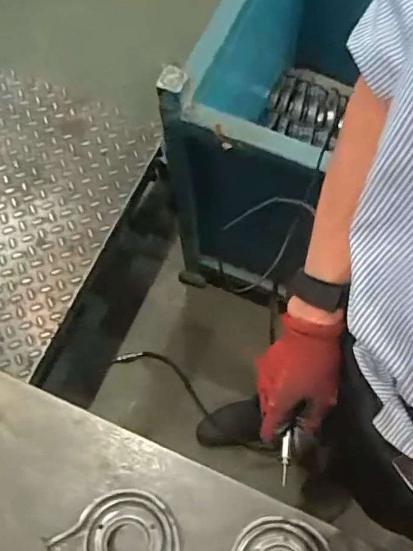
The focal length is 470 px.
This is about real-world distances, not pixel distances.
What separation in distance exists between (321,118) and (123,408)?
0.938 meters

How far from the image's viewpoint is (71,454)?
1.619ft

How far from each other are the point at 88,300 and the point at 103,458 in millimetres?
804

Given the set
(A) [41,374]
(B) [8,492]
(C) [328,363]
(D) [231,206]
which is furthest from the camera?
(D) [231,206]

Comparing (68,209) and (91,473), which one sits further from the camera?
(68,209)

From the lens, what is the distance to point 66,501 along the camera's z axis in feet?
1.557

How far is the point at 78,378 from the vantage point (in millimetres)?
1192

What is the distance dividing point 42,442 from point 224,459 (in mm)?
768

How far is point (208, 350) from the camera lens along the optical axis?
4.362 ft

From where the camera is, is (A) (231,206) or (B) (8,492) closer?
(B) (8,492)

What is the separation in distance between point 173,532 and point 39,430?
186 millimetres

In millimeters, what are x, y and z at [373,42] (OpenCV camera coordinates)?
(116, -156, 358)

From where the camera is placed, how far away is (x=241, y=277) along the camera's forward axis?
1.267m

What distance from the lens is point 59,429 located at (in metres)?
0.503

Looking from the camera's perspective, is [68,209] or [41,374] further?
[68,209]

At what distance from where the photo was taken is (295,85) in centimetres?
137.8

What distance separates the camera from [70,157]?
1.221 meters

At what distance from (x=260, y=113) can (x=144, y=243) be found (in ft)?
1.540

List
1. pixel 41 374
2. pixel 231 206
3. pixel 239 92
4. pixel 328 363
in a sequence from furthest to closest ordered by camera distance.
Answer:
1. pixel 239 92
2. pixel 231 206
3. pixel 41 374
4. pixel 328 363

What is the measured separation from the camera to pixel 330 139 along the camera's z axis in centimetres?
130.0

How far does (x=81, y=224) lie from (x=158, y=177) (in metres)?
0.322

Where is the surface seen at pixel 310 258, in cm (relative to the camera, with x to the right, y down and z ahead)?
(9.7, -1.2, 44.7)

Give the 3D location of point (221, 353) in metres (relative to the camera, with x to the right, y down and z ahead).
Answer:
(0.042, 0.228, 1.325)
